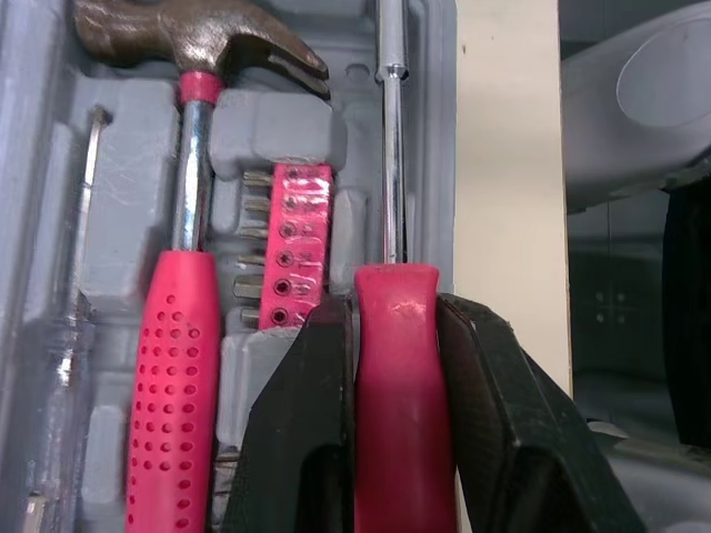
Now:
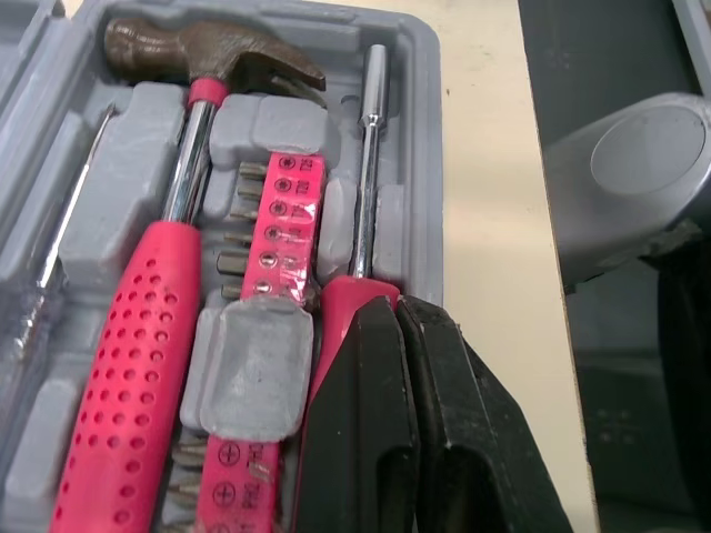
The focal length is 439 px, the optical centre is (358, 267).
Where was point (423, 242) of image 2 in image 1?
[436, 259]
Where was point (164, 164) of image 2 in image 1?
[167, 182]
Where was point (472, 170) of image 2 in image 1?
[489, 154]
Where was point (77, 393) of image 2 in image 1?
[124, 415]
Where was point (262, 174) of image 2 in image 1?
[268, 187]
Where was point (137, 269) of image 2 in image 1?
[158, 304]
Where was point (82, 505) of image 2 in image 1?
[149, 515]
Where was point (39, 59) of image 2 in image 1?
[8, 55]
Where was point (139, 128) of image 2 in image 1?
[133, 139]
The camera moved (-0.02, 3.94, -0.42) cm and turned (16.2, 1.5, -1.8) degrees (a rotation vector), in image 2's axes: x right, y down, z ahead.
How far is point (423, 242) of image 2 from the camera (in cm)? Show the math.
Match in image 1: (436, 259)
Lens distortion: small
Corrected for the turn = (436, 259) rotated by (-16.2, -1.5, 1.8) degrees = (425, 388)
Disparity in y = 388 - 242 = 146 px
Pixels from centre = 388 - 267 = 121 px
Depth = (focal length * move down - pixels from centre * move ahead) / disparity = (439 * 3.94 - 121 * (-0.42)) / 146 = (1729.66 - (-50.82)) / 146 = 1780.48 / 146 = 12.2 cm
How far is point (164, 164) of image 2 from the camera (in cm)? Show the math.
Match in image 1: (167, 182)
Lens distortion: small
Corrected for the turn = (167, 182) rotated by (-16.2, -1.5, 1.8) degrees = (157, 301)
Disparity in y = 301 - 164 = 137 px
Pixels from centre = 301 - 267 = 34 px
Depth = (focal length * move down - pixels from centre * move ahead) / disparity = (439 * 3.94 - 34 * (-0.42)) / 137 = (1729.66 - (-14.28)) / 137 = 1743.94 / 137 = 12.7 cm
